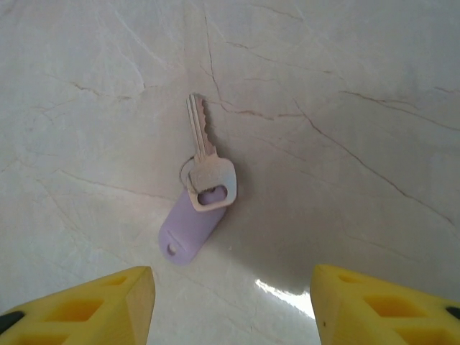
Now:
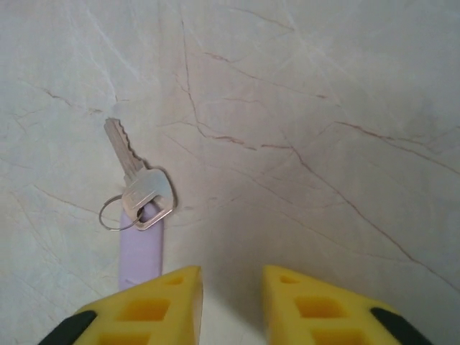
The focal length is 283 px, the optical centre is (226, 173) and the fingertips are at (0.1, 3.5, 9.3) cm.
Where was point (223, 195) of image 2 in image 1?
[246, 161]
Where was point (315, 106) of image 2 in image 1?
[322, 79]
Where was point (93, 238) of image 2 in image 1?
[123, 213]
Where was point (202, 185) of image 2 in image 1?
[227, 153]
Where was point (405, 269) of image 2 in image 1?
[400, 204]
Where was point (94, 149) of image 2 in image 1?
[123, 132]
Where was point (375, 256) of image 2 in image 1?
[376, 196]
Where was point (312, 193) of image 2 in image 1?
[322, 151]
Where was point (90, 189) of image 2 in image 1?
[119, 168]
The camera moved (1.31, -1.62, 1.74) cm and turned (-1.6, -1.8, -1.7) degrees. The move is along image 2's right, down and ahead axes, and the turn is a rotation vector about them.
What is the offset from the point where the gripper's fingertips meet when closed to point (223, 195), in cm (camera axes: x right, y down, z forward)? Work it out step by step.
In image 1: (246, 161)
Lens distortion: small
With the camera's turn undone = (246, 161) rotated by (1.6, 1.8, 1.7) degrees = (255, 154)
Shift in y = 154 - 195 = -41 px
Pixels from centre = 154 - 173 = -19 px
Depth = (focal length * move down - pixels from centre * move ahead) / shift = (283 * (-1.62) - (-19) * 1.74) / (-41) = (-458.46 - (-33.06)) / (-41) = -425.4 / (-41) = 10.4 cm
Right of the camera = (x - centre x) * depth / focal length = (223 - 226) * 10.4 / 283 = -0.1 cm
Down from the camera = (y - centre y) * depth / focal length = (195 - 173) * 10.4 / 283 = 0.8 cm
From the fingertips = (right, down, depth) - fingertips = (-0.1, 0.8, 10.4) - (0.1, 3.5, 9.3) = (-0.2, -2.7, 1.1) cm
Between the fingers? no
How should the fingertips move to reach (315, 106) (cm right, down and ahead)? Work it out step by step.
In image 1: (322, 79)
Lens distortion: small
With the camera's turn undone = (322, 79) rotated by (1.6, 1.8, 1.7) degrees = (336, 72)
Shift in y = 72 - 106 = -34 px
Pixels from centre = 72 - 173 = -101 px
Depth = (focal length * move down - pixels from centre * move ahead) / shift = (283 * (-1.62) - (-101) * 1.74) / (-34) = (-458.46 - (-175.74)) / (-34) = -282.72 / (-34) = 8.3 cm
Right of the camera = (x - centre x) * depth / focal length = (315 - 226) * 8.3 / 283 = 2.6 cm
Down from the camera = (y - centre y) * depth / focal length = (106 - 173) * 8.3 / 283 = -2.0 cm
From the fingertips = (right, down, depth) - fingertips = (2.6, -2.0, 8.3) - (0.1, 3.5, 9.3) = (2.5, -5.5, -1.0) cm
Between the fingers? no
